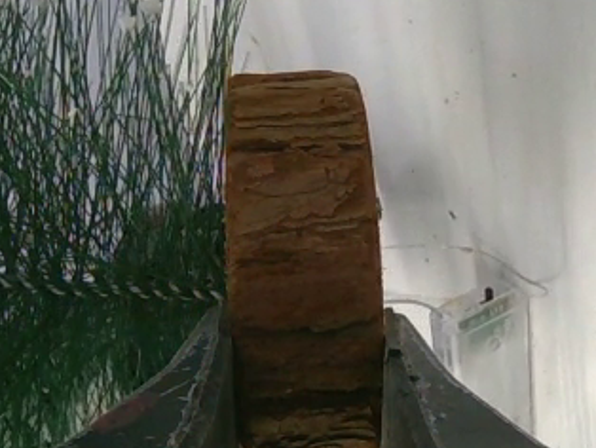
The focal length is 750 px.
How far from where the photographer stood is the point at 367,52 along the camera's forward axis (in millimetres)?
293

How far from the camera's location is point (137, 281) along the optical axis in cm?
17.0

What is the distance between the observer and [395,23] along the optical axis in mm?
265

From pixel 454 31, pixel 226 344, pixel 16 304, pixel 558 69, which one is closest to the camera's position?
pixel 226 344

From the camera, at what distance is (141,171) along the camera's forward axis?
17.1cm

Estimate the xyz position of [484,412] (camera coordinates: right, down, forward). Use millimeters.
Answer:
(24, 24, 93)

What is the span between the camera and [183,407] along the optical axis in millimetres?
94

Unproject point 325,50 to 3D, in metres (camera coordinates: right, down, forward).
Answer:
(0.012, -0.076, 0.327)

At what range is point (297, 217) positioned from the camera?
0.126 meters

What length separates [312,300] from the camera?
0.125 m

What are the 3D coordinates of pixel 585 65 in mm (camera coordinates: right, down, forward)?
(75, -41, 189)

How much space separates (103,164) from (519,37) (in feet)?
0.393

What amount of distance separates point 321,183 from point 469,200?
0.151 meters

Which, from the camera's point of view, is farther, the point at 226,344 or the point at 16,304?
the point at 16,304

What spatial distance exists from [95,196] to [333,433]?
0.078 metres

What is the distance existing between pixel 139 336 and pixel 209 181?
39 millimetres

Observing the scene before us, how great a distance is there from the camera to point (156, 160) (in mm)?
171

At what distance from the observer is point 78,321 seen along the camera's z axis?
17.0 cm

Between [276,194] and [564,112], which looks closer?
[276,194]

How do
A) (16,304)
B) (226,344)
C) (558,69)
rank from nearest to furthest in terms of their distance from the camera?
(226,344), (16,304), (558,69)

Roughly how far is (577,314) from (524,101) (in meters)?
0.072

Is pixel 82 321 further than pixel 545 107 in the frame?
No

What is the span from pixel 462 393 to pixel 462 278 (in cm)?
20.5
